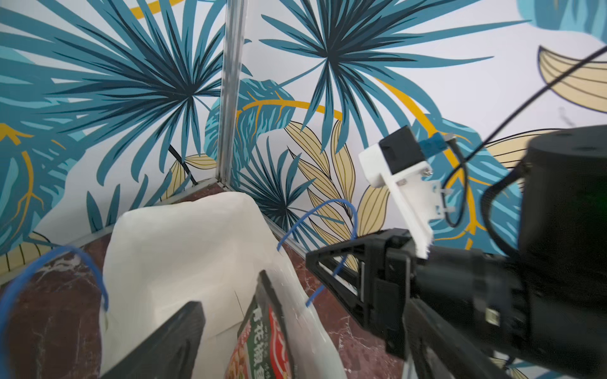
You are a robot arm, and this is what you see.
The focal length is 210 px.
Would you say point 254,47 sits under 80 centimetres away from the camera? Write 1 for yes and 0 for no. 1
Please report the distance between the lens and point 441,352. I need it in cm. 7.1 centimetres
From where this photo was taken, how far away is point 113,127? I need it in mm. 433 millimetres
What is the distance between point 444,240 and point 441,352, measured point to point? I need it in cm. 45.4 centimetres
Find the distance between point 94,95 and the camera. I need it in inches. 15.1 inches
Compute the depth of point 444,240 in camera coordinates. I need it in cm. 44.6 centimetres
